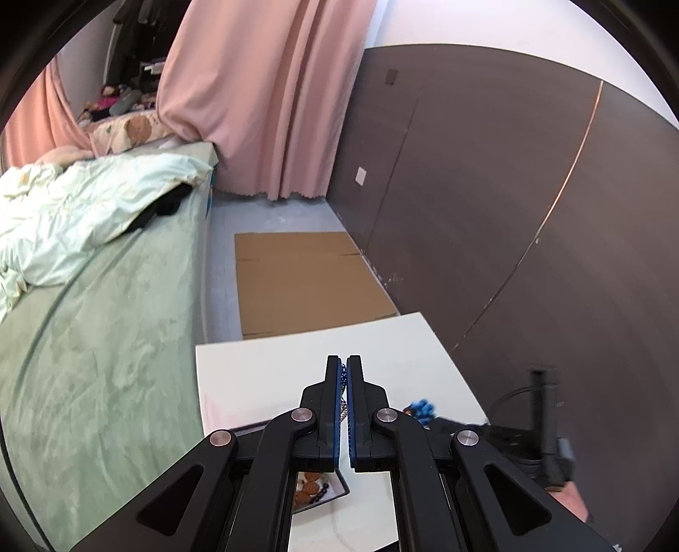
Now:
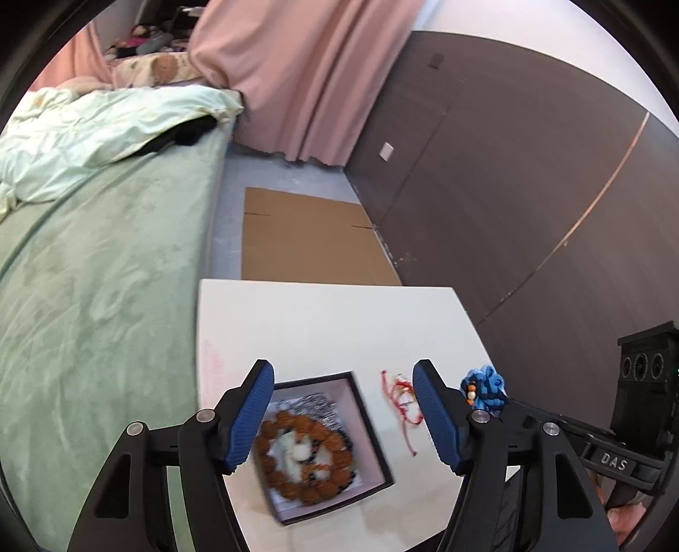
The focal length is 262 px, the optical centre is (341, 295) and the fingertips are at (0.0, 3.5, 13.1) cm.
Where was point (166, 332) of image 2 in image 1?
[174, 391]
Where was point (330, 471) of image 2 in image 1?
[303, 484]
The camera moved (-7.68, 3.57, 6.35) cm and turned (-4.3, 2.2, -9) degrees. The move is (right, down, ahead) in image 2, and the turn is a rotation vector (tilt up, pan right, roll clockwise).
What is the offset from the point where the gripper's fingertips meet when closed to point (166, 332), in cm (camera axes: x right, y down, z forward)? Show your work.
Match in image 1: (174, 391)
Lens distortion: too large to triangulate
Depth ≈ 24.3 cm
Right of the camera ≈ -19.6 cm
Down from the camera ≈ 4.1 cm
Offset = (right, down, depth) - fingertips = (-19.6, 4.1, 24.3) - (0.0, 3.5, 13.1) = (-19.6, 0.6, 11.2) cm
Would the fingertips close on that exact spot? no
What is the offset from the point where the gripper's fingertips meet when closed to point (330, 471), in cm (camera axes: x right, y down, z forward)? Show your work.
Match in image 1: (303, 484)
Lens distortion: too large to triangulate
Depth ≈ 19.7 cm
Right of the camera ≈ -1.0 cm
Down from the camera ≈ 15.8 cm
Offset = (right, down, depth) - fingertips = (-1.0, 15.8, 19.7) - (0.0, 3.5, 13.1) = (-1.0, 12.3, 6.6) cm
Would the fingertips close on that exact spot? no
